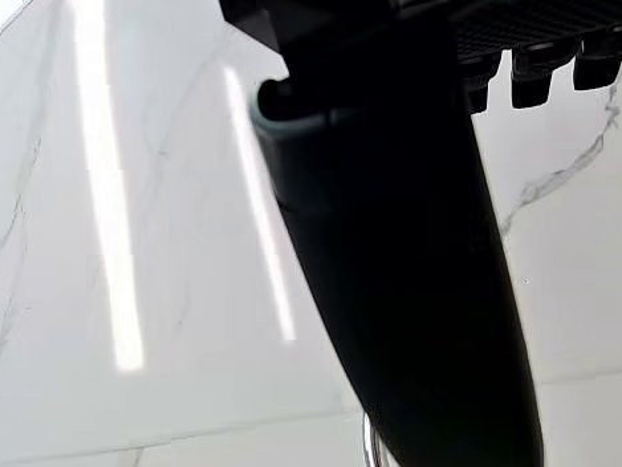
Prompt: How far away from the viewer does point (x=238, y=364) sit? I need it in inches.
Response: 16.1

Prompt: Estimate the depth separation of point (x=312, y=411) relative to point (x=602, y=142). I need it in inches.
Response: 2.9

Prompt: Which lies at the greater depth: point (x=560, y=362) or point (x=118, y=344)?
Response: point (x=118, y=344)

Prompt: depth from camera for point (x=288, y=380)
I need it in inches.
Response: 15.1

